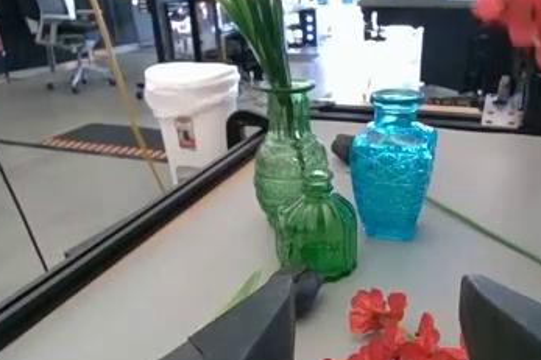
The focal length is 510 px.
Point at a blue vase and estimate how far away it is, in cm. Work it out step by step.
Pixel: (392, 159)
Opposite edges: (378, 236), (403, 90)
Size in pixels = √((403 − 378)² + (236 − 90)²) = 148 px
True size ≈ 13.2 cm
Depth = focal length × true size ÷ size in pixels = 510 × 13.2 ÷ 148 = 45.5 cm
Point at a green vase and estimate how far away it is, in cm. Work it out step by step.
Pixel: (315, 229)
Opposite edges: (278, 225), (356, 225)
Size in pixels = 356 − 278 = 78 px
True size ≈ 6.3 cm
Depth = focal length × true size ÷ size in pixels = 510 × 6.3 ÷ 78 = 41.2 cm
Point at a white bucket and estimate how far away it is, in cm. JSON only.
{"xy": [190, 89], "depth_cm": 205.6}
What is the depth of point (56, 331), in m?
0.355
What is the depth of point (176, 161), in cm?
225.2
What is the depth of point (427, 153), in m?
0.430
